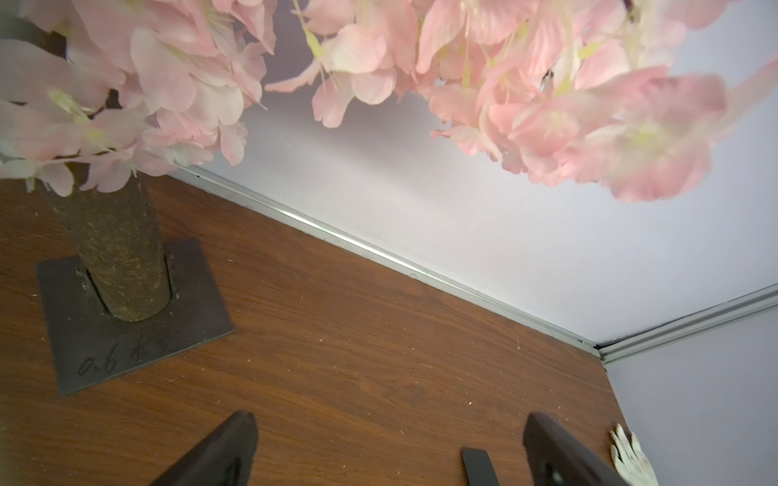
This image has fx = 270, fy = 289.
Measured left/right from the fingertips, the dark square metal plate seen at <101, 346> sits 0.286 meters left.
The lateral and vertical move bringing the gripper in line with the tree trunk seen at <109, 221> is 0.190 meters left and 0.025 meters up.
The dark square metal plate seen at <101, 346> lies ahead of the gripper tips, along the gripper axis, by 0.140 meters.
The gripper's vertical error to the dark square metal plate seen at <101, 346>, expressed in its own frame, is 0.108 meters down.
